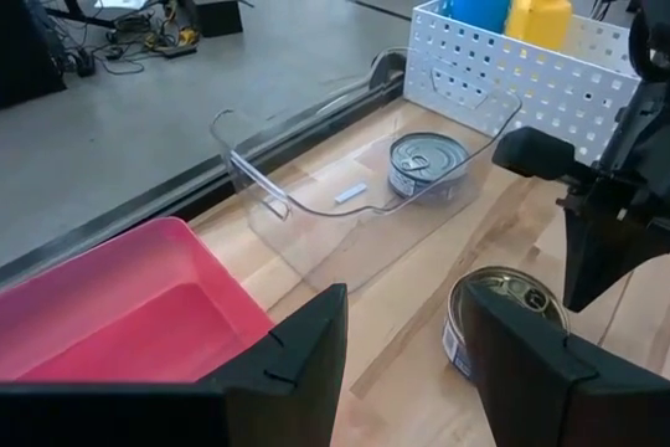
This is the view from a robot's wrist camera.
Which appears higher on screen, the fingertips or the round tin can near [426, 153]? the round tin can near [426, 153]
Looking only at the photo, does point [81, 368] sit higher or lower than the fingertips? lower
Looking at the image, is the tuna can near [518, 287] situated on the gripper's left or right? right
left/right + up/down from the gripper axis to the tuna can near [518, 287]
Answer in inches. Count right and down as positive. (3.5, 3.0)
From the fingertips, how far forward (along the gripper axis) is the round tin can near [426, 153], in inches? 13.2
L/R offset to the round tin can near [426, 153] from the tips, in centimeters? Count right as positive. 4.8
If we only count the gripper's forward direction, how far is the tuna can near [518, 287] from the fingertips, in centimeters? 14.6
